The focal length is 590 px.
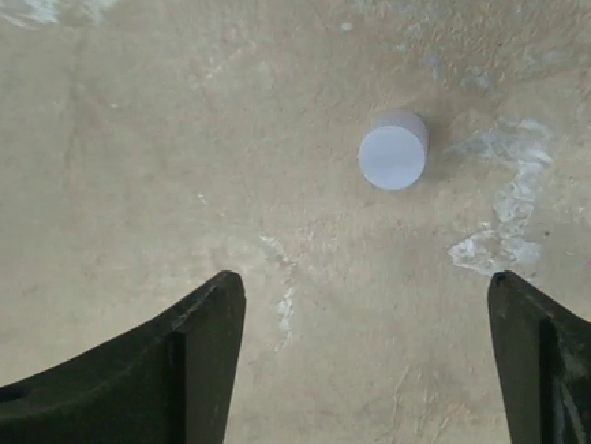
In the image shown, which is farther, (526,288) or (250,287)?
(250,287)

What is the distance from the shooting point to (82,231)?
9.13 inches

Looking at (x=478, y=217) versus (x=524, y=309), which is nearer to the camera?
(x=524, y=309)

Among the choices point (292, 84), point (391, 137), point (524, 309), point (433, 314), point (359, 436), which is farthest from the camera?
point (359, 436)

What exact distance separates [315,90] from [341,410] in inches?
5.05

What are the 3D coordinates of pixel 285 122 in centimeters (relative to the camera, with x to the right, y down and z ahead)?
(-0.2, -3.2, 19.5)

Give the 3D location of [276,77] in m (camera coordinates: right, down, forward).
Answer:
(-0.005, -0.046, 0.190)

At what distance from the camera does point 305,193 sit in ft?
0.668

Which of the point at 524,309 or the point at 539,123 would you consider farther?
the point at 539,123

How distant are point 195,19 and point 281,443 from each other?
17.1 cm

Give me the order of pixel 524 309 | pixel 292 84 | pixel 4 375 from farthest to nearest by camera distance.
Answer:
pixel 4 375 → pixel 292 84 → pixel 524 309

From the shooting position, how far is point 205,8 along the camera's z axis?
18.7 cm

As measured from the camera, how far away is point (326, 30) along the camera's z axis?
0.180 meters

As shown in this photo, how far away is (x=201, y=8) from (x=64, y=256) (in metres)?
0.111

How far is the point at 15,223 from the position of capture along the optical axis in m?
0.238

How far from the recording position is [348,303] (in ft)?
0.713

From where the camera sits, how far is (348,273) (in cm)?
21.2

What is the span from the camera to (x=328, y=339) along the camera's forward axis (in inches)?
8.89

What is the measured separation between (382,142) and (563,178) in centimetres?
6.2

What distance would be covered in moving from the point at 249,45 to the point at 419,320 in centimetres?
11.2

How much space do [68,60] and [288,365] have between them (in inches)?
5.28

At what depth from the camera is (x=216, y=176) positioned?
0.209 metres

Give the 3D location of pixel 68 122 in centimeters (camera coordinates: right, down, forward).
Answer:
(-7.7, -3.4, 21.4)
